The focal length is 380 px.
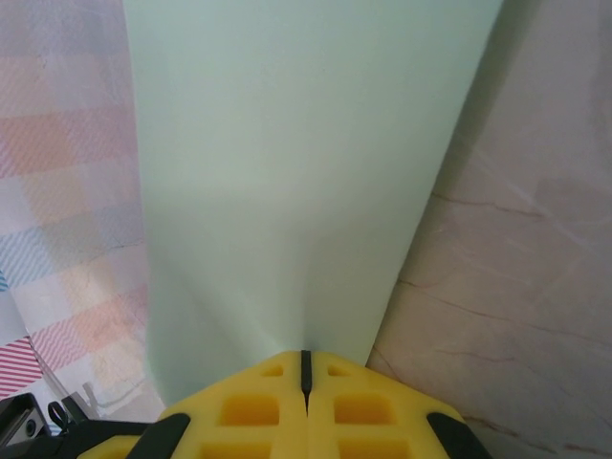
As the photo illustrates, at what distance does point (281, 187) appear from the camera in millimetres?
80

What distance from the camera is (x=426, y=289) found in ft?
0.21

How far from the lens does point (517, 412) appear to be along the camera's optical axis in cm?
6.1

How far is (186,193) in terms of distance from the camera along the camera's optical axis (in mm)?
109

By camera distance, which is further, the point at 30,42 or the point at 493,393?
the point at 30,42

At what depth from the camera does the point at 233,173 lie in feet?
0.30

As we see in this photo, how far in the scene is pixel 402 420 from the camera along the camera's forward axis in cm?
6.1

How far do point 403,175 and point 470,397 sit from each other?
0.04 m

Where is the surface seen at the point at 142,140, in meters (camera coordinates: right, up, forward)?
(-0.050, 0.029, 0.118)

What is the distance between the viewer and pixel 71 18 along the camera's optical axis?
123mm

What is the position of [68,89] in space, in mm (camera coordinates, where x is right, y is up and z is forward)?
(-91, 55, 145)

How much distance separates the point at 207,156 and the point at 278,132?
2.8 cm

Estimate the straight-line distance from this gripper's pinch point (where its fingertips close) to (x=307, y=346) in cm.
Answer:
0.6

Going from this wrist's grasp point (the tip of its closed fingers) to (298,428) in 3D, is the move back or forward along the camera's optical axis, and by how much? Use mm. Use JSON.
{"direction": "back", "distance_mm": 35}

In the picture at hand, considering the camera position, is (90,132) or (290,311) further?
(90,132)

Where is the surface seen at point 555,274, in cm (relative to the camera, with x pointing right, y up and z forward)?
(3.4, -0.6, 5.0)

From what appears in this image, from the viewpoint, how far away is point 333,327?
3.31 inches

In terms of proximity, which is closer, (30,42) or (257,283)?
(257,283)

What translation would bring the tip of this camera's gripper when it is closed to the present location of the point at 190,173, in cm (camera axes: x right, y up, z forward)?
(-3.2, 5.1, 1.1)

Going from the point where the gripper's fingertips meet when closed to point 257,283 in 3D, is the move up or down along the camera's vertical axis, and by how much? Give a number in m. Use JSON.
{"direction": "up", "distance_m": 0.021}

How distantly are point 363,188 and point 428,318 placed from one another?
0.03m

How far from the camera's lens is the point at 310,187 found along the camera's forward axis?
0.246 feet

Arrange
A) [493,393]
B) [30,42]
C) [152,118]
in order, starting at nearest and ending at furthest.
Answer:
1. [493,393]
2. [152,118]
3. [30,42]

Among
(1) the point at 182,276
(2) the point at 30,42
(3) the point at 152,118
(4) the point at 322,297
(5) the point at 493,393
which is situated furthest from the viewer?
(2) the point at 30,42

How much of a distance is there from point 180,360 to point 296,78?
0.14 metres

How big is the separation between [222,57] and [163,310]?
0.361 feet

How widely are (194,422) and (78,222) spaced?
173 millimetres
